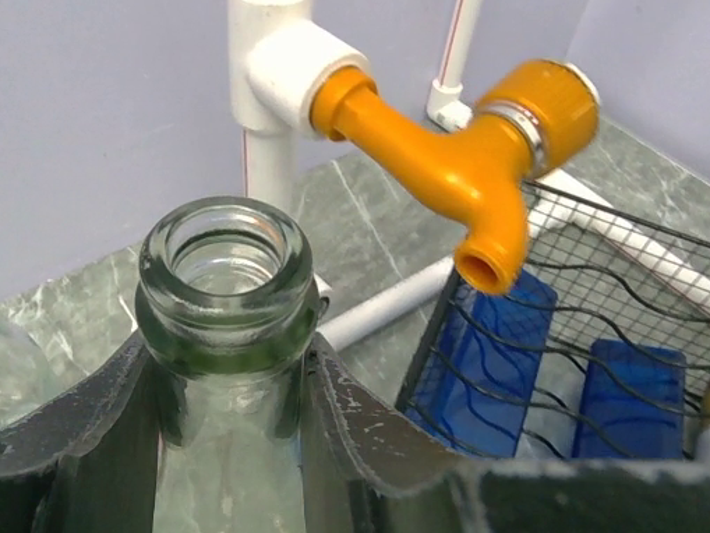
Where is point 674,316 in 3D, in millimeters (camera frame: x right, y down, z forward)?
(253, 40, 525)

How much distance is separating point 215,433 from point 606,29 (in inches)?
31.77

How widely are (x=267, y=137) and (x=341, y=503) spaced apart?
22.0 cm

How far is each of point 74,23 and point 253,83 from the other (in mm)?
241

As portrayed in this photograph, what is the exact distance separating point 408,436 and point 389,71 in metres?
0.598

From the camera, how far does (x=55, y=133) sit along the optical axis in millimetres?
435

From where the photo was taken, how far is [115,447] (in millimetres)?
81

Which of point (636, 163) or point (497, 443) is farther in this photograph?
point (636, 163)

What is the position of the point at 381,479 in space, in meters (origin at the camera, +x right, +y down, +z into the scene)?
(0.003, 0.022, 0.064)

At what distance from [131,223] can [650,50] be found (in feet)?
2.049

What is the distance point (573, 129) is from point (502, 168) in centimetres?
3.0

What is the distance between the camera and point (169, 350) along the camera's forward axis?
103 mm

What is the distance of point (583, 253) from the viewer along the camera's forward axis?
0.616 meters

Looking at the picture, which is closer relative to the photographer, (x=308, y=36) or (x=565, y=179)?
(x=308, y=36)

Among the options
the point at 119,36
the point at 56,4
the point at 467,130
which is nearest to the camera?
the point at 467,130

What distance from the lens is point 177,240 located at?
0.108 meters

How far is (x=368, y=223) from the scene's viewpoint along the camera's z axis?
608mm

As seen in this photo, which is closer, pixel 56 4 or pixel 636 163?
pixel 56 4

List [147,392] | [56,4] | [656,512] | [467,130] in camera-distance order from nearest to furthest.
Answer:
[656,512], [147,392], [467,130], [56,4]

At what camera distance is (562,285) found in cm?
58.6

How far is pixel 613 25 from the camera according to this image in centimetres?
77.4

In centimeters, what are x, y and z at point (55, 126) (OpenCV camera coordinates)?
(-22.9, -10.8, 43.1)

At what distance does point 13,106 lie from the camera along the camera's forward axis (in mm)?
401
